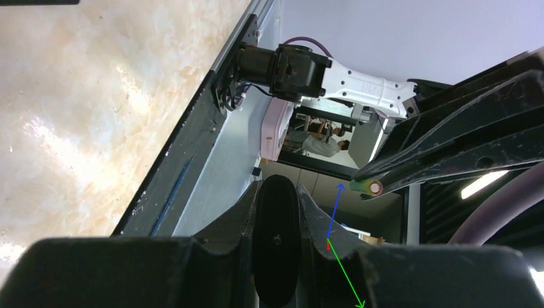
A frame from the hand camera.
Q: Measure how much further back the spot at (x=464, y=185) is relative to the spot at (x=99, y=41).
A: about 321.2cm
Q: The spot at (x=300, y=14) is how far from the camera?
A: about 72.5cm
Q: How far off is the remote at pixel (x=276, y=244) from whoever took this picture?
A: about 9.3cm
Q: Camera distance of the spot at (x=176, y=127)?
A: about 35.2cm
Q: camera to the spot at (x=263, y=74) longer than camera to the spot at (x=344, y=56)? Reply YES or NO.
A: NO
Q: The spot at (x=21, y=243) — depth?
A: about 18.0cm
